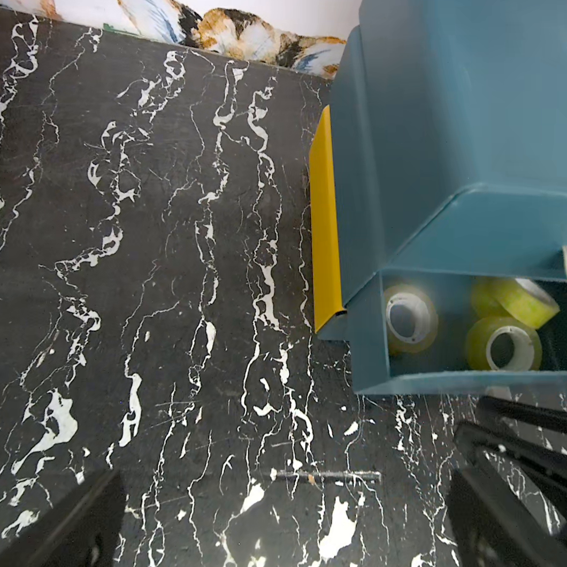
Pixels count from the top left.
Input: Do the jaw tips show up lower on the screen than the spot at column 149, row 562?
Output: No
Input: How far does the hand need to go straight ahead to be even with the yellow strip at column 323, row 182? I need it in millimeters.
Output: Approximately 279 millimeters
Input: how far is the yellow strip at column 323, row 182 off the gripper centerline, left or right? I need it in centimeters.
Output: 3.2 centimeters to the right
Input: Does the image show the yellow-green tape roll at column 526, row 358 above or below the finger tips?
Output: Above
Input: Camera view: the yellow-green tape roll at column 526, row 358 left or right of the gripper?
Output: Right
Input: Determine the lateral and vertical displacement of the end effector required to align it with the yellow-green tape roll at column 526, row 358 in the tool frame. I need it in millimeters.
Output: 190 millimeters to the right, then 90 millimeters down
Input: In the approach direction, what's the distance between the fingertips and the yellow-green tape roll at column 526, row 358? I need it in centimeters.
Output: Approximately 16.9 centimeters
